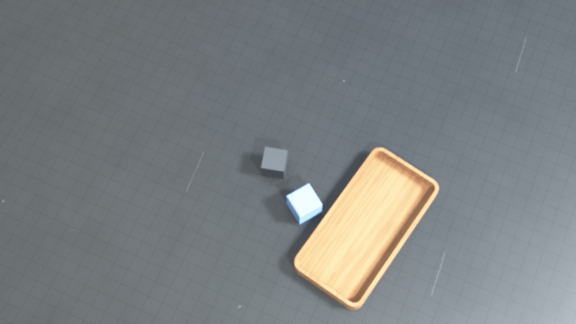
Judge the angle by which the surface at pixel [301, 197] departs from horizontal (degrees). 0
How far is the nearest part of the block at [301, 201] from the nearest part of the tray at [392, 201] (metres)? 0.008
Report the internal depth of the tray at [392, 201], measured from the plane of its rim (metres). 0.013
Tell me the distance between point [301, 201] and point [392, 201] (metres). 0.097
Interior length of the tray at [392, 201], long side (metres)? 0.148
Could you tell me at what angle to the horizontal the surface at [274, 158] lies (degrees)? 0
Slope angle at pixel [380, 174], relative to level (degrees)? 0
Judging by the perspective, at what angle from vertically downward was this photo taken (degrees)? 21
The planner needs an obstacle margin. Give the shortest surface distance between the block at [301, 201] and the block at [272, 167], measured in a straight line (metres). 0.024
